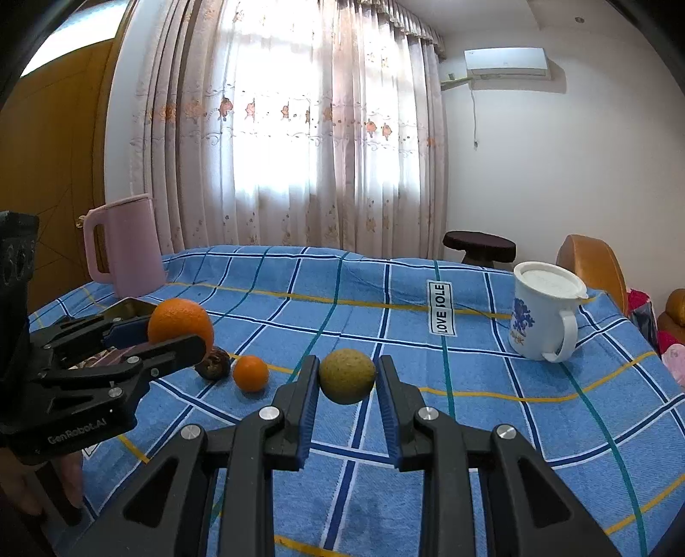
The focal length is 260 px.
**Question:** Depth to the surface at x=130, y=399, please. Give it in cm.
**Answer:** ~7.8 centimeters

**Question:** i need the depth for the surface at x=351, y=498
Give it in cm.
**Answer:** ~13.1 centimeters

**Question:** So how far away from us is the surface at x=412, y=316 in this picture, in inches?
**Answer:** ~13.8 inches

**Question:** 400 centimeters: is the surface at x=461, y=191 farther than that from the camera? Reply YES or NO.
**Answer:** NO

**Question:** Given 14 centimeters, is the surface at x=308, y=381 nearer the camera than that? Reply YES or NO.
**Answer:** YES

